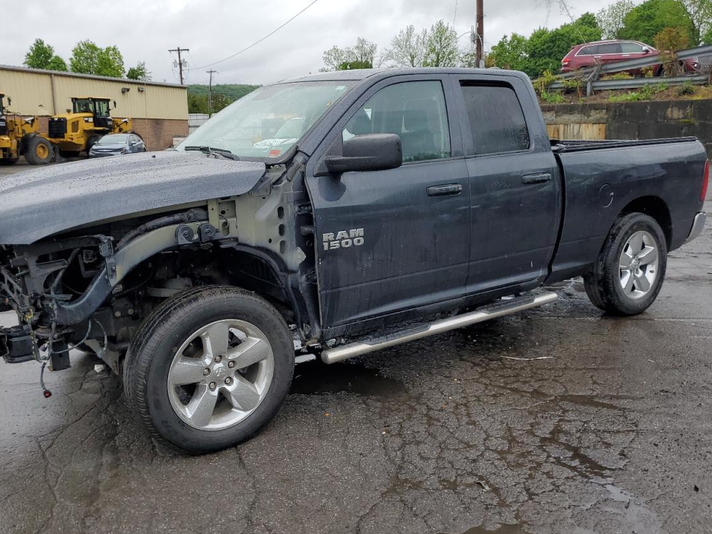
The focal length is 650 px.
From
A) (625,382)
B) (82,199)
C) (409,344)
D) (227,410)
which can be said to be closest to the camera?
(82,199)

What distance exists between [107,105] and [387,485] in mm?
32056

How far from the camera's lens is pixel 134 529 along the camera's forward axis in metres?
2.73

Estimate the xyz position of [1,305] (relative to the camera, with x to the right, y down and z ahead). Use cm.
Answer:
(-196, 21, 358)

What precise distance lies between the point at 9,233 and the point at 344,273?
1.68 m

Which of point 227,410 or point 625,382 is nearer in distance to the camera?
point 227,410

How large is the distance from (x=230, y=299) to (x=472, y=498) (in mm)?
1487

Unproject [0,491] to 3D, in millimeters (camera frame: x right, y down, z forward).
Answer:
(-1644, 1038, 3021)

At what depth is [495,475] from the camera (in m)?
3.15

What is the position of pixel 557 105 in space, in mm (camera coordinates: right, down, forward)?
(6759, -5431, 21819)

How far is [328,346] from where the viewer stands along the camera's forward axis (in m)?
4.24

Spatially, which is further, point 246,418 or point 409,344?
point 409,344

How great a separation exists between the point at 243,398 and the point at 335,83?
6.52ft

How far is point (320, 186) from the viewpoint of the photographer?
11.6ft

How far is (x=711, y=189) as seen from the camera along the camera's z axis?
45.3ft

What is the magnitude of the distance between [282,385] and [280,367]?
0.10 metres

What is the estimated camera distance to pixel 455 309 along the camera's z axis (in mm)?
4420

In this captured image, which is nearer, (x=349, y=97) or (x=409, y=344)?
(x=349, y=97)

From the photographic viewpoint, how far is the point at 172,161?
12.4 feet

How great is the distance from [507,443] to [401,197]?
1469 millimetres

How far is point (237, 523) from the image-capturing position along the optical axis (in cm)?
277

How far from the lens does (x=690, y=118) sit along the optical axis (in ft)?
60.4

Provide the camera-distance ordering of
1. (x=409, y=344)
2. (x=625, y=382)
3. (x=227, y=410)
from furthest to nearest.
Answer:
(x=409, y=344), (x=625, y=382), (x=227, y=410)
